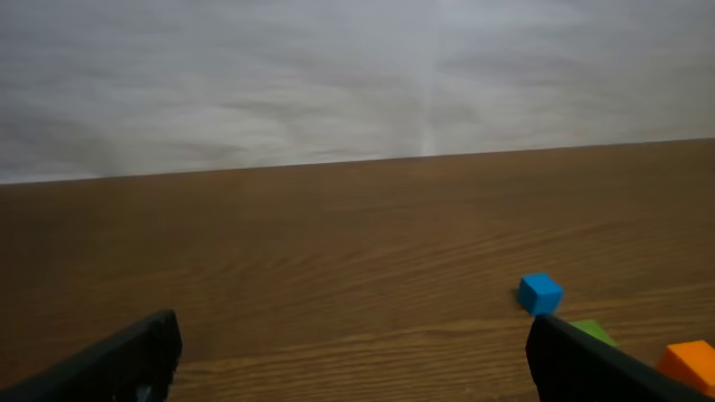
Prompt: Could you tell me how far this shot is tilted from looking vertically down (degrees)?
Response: 61 degrees

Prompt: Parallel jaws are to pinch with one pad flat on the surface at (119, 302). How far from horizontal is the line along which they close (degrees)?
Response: 90 degrees

